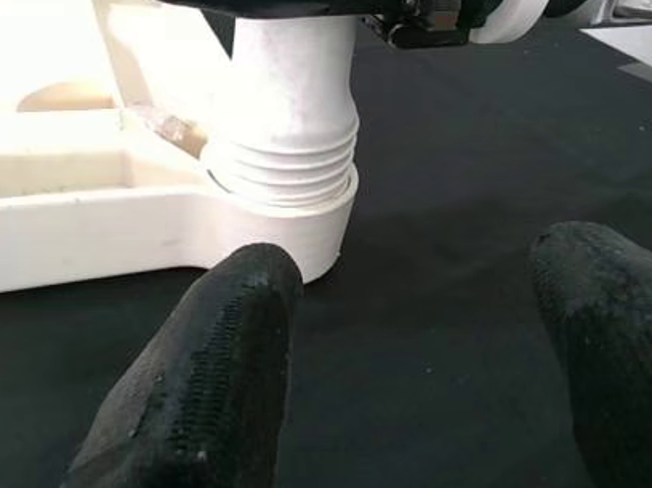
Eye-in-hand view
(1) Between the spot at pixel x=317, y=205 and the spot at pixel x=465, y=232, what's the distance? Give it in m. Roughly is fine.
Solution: 0.10
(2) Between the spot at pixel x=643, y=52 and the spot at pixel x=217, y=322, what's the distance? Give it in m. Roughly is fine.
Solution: 0.55
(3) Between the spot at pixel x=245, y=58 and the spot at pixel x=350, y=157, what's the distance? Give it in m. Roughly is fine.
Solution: 0.06
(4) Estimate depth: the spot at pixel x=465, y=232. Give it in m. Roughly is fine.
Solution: 0.32
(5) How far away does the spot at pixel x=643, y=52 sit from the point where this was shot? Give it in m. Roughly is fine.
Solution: 0.53
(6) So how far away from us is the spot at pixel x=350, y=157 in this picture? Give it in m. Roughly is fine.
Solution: 0.25
